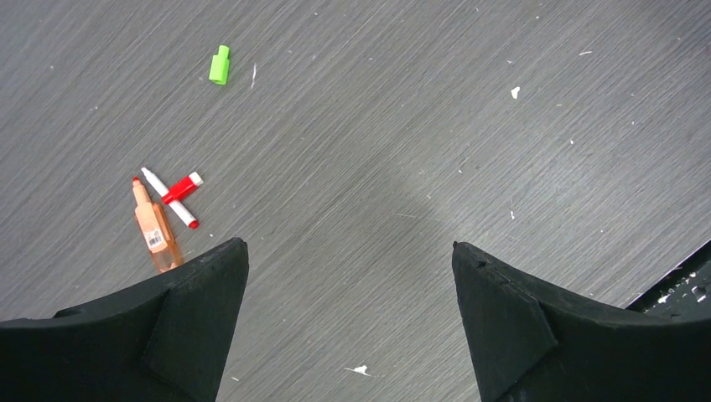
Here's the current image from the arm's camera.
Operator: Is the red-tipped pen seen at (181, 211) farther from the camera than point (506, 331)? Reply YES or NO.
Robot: YES
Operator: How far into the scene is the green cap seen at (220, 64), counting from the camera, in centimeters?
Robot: I'd say 34.2 centimeters.
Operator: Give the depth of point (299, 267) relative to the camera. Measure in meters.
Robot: 0.335 meters, roughly.
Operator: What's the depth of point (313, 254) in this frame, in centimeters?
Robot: Estimated at 33.3 centimeters.
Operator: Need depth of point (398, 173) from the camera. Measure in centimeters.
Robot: Looks like 32.4 centimeters.
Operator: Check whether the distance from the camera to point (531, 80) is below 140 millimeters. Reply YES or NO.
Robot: NO
